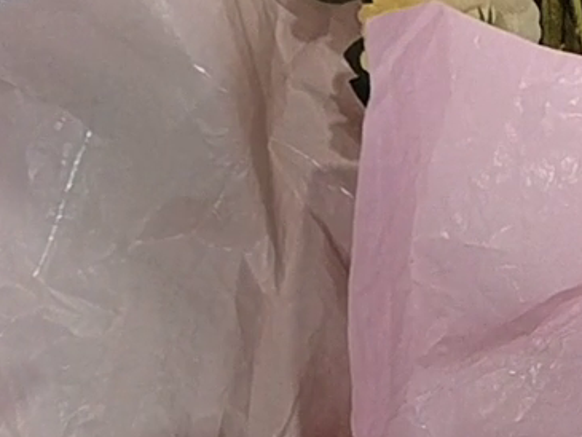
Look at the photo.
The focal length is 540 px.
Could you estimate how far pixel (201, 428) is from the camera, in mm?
164 millimetres
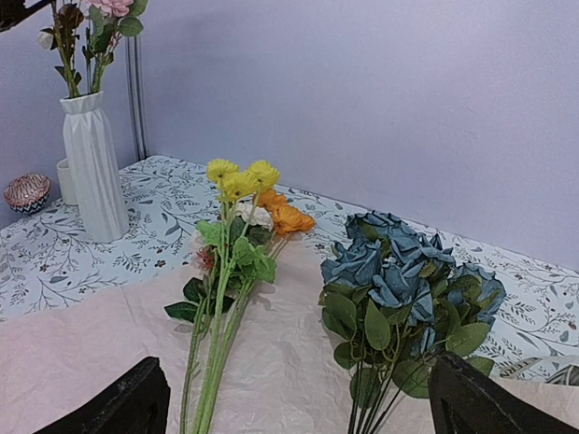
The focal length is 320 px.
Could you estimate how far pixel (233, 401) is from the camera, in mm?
261 millimetres
